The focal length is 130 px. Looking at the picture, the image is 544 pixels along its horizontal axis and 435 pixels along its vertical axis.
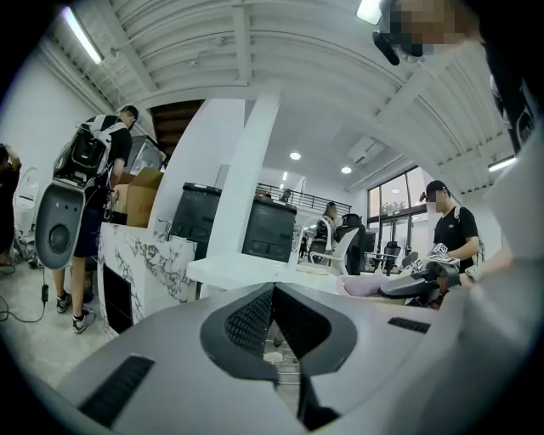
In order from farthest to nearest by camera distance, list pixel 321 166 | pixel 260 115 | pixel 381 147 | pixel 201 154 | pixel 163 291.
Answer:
pixel 321 166
pixel 381 147
pixel 201 154
pixel 260 115
pixel 163 291

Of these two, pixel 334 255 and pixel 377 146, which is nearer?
pixel 334 255

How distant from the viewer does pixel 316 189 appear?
609.8 cm

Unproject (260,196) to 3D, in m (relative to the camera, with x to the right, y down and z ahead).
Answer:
(-0.100, -0.215, 1.205)

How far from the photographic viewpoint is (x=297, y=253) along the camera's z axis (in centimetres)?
78.4

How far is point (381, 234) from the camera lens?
15.924ft

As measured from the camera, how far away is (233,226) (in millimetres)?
884

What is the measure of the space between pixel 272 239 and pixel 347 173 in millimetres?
6545

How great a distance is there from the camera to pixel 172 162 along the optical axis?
1213 millimetres

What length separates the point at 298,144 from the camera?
4.859 metres

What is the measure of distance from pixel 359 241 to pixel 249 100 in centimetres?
416.0

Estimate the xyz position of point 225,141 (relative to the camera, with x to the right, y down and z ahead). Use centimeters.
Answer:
(-88.0, -151.5, 219.1)

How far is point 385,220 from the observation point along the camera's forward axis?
4673 mm

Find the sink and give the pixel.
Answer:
(247, 268)

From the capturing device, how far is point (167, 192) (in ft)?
3.842

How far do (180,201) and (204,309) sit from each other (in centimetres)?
149.2

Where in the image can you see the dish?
(374, 286)

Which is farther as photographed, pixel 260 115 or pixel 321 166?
pixel 321 166

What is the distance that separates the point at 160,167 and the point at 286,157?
5.076m
